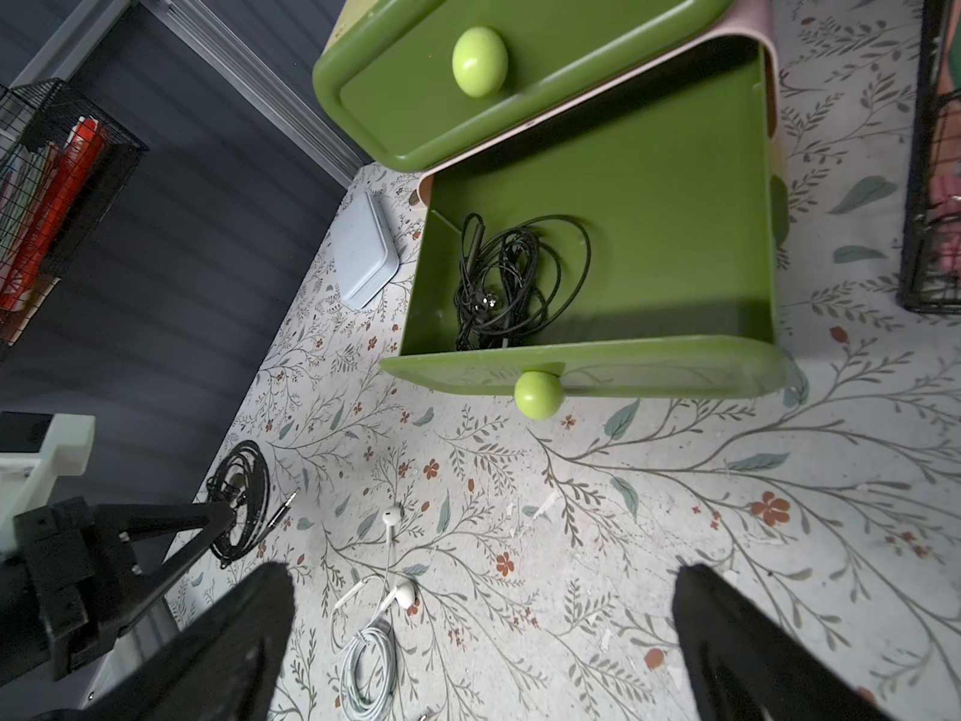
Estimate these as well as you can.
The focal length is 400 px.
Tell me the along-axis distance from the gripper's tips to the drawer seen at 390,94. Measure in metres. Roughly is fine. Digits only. 0.18
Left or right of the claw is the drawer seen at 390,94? left
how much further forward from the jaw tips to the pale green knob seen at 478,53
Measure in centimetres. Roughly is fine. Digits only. 14
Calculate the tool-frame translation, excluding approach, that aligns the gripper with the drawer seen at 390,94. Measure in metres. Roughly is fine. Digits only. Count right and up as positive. (-0.05, 0.11)
